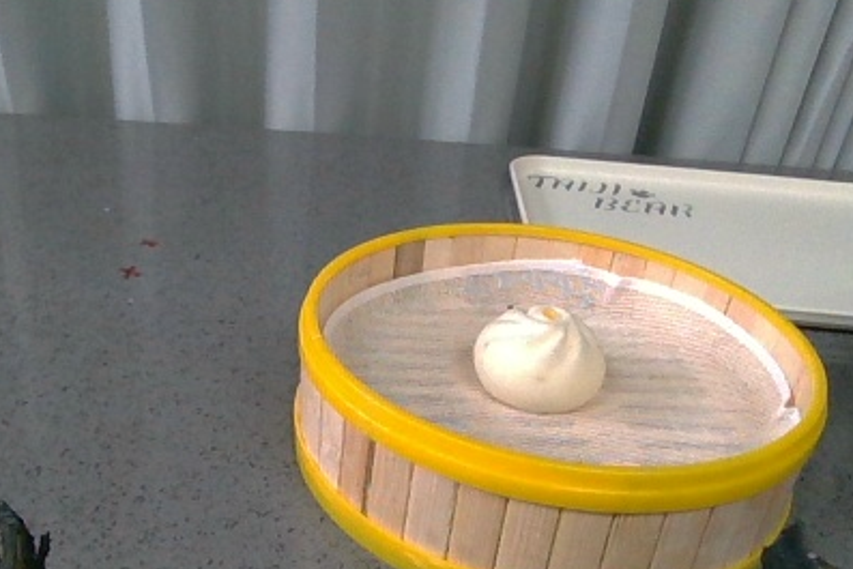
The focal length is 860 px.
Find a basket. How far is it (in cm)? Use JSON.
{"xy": [523, 531], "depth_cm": 29.4}
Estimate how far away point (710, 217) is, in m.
0.683
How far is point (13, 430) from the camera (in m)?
0.391
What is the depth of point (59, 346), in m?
0.457
